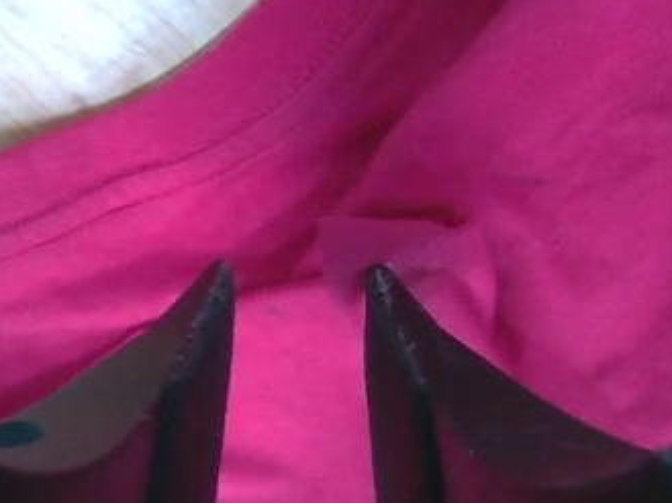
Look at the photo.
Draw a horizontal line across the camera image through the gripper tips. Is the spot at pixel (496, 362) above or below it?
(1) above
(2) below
2
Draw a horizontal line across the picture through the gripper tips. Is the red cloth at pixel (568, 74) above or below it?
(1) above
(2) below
1
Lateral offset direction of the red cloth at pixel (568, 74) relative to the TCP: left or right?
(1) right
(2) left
1
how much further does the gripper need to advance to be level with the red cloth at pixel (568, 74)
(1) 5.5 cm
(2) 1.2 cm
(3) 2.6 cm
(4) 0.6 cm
3
